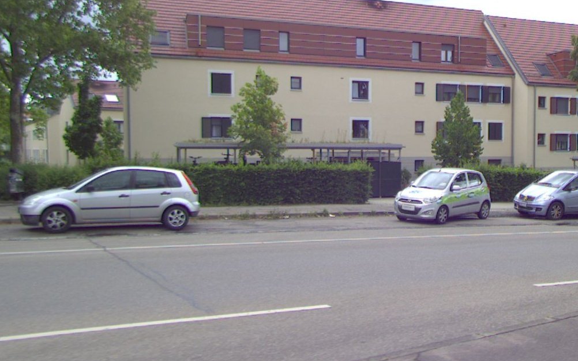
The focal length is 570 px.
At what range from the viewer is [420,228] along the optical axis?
13.6m

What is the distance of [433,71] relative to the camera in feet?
137

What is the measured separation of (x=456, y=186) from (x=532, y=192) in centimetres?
326

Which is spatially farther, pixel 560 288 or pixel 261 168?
pixel 261 168

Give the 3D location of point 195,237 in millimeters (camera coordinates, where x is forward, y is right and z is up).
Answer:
(11948, -1822, -1095)

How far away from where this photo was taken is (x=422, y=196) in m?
15.9

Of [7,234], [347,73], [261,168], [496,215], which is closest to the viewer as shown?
[7,234]

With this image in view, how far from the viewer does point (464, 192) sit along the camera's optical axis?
16.7m

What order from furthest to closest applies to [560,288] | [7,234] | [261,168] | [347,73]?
1. [347,73]
2. [261,168]
3. [7,234]
4. [560,288]

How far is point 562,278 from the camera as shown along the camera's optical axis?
734 centimetres

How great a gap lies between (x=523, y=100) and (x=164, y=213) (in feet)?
116

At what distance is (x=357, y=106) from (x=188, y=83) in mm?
11624

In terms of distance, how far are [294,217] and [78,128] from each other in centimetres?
3263

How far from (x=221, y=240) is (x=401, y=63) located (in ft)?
107

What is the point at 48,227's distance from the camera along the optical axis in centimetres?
1339

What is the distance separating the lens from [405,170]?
40.3 m

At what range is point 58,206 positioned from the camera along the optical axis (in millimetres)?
13362

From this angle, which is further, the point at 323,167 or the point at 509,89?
the point at 509,89

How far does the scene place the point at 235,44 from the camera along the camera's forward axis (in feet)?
128

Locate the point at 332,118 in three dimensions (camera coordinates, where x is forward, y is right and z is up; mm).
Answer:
(40353, 3130, 4223)

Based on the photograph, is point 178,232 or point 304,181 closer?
point 178,232

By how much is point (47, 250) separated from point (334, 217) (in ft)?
25.8

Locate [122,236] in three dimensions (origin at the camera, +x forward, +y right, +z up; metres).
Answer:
(12.26, -3.32, -1.08)
